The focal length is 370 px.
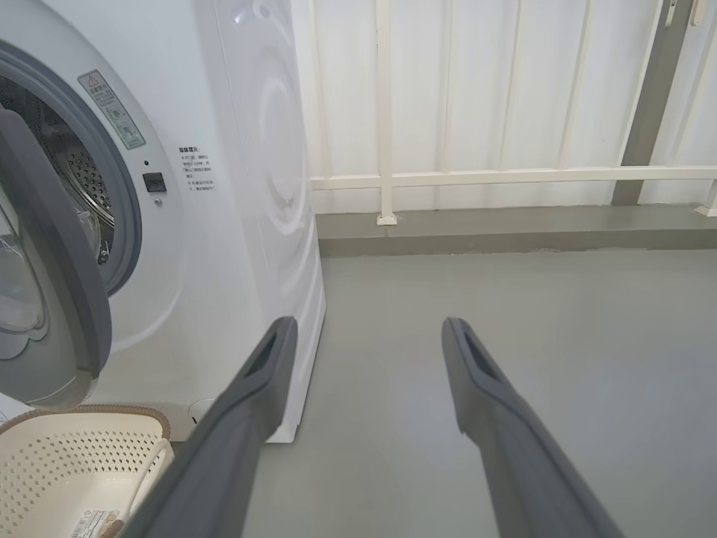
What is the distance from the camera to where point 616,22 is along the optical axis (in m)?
0.951

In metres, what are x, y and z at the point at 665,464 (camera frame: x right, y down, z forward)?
(0.442, 0.282, 0.515)

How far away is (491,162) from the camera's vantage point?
3.767 ft

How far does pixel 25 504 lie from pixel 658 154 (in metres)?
1.695

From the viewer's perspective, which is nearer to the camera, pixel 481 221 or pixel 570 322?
pixel 570 322

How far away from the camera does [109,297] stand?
18.43 inches

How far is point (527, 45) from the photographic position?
3.234 ft

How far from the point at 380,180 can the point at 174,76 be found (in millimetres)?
837

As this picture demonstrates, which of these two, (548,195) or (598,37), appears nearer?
(598,37)

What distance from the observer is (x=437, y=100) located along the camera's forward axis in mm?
1063

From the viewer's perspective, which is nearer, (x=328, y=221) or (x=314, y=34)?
(x=314, y=34)

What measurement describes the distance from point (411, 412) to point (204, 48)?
589mm

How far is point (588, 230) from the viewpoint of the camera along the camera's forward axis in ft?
3.595

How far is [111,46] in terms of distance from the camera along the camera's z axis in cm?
31.2

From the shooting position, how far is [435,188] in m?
1.250

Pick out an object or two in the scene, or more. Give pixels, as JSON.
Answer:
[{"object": "steel drum", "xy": [78, 176]}]

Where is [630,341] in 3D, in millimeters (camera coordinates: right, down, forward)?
(556, 149, 745)

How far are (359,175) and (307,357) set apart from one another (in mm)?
630
